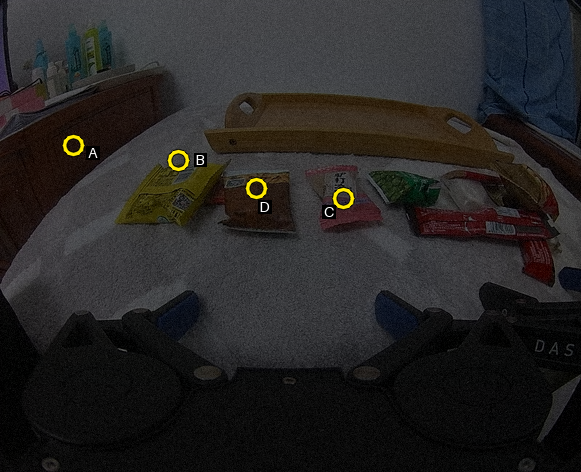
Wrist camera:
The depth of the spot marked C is 19 centimetres.
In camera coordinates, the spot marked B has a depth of 27 centimetres.
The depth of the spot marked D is 20 centimetres.
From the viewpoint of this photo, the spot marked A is 33 centimetres away.
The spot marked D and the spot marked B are 13 centimetres apart.
